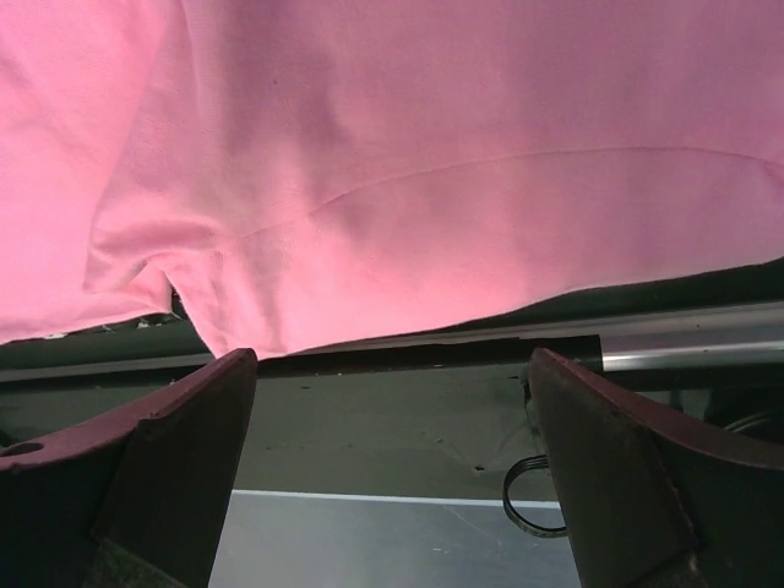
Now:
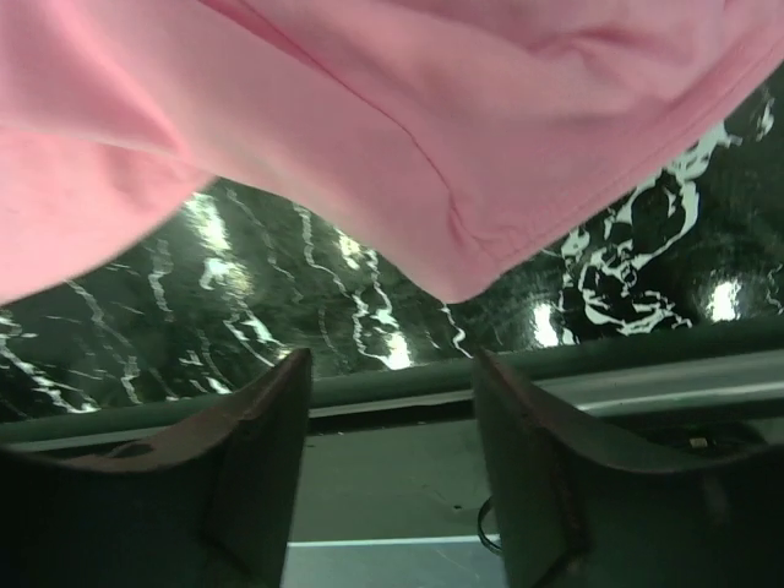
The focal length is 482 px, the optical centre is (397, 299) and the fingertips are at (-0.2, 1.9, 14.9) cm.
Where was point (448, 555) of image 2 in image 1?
[467, 518]
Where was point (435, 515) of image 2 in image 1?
[451, 474]
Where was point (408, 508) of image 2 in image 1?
[421, 465]
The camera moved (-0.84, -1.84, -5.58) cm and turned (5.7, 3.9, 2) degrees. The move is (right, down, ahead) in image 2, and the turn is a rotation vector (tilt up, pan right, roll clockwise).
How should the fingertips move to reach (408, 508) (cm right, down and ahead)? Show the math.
Same point in image 1: (421, 465)
Lens distortion: small
Corrected for the turn = (421, 465) rotated by (-5.7, -3.9, -2) degrees = (395, 520)
Disparity in x = 395 - 408 = -13 px
Pixels from centre = 395 - 397 = -2 px
Depth = (focal length * move right - pixels from centre * move ahead) / disparity = (482 * (-0.84) - (-2) * (-5.58)) / (-13) = (-404.88 - 11.16) / (-13) = -416.04 / (-13) = 32.0 cm
Right of the camera = (x - centre x) * depth / focal length = (408 - 397) * 32.0 / 482 = 0.7 cm
Down from the camera = (y - centre y) * depth / focal length = (508 - 299) * 32.0 / 482 = 13.9 cm
Offset = (right, down, depth) - fingertips = (0.7, 13.9, 32.0) - (-0.2, 1.9, 14.9) = (0.9, 12.0, 17.1) cm
Between the fingers? no
